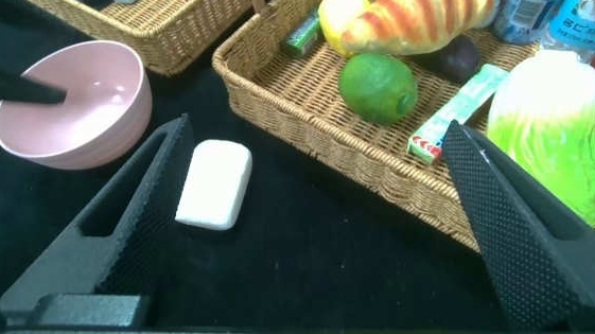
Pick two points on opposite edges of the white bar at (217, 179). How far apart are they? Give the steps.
Physical size: about 8.6 cm
Endpoints: (204, 227), (228, 141)
Apparent size = sqrt((228 - 204)^2 + (227 - 141)^2) = 89 px
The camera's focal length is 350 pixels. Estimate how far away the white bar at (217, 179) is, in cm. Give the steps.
Depth = focal length * physical size / apparent size = 350 * 8.6 / 89 = 33.8 cm
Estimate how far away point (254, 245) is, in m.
0.309
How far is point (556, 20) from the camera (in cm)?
34.5
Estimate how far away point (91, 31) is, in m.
0.469
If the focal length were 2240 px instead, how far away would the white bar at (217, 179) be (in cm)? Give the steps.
Depth = focal length * physical size / apparent size = 2240 * 8.6 / 89 = 216.4 cm
